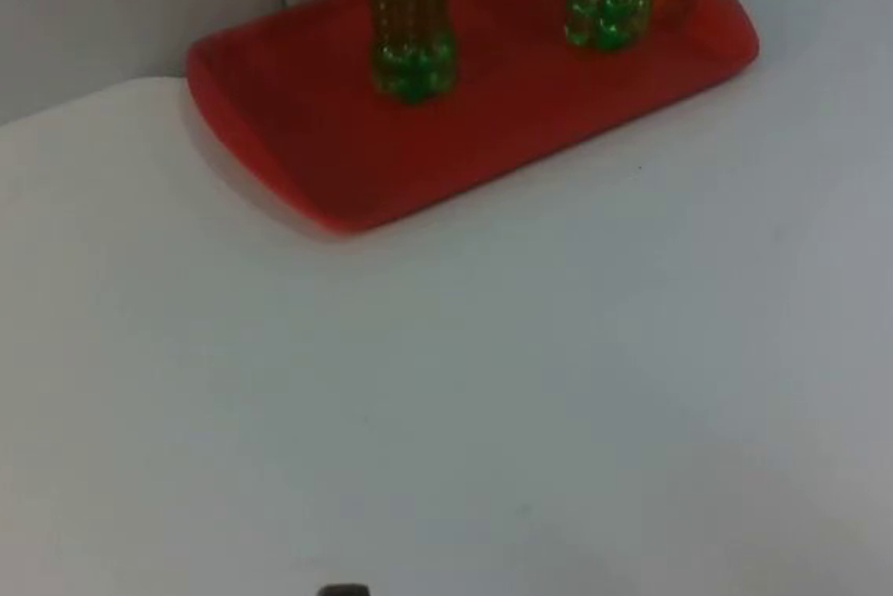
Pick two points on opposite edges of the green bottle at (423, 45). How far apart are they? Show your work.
Physical size ~ 5.7 cm
Opposite edges: (373, 47), (454, 45)
Size in pixels = sqrt((454 - 373)**2 + (47 - 45)**2) = 81 px
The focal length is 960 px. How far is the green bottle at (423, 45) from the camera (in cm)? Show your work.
Distance from the camera = focal length * physical size / size in pixels = 960 * 5.7 / 81 = 67.6 cm
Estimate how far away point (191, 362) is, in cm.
54.7
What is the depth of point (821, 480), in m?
0.470
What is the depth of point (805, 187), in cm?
60.9
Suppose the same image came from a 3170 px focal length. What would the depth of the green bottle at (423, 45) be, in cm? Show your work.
Distance from the camera = focal length * physical size / size in pixels = 3170 * 5.7 / 81 = 223.1 cm
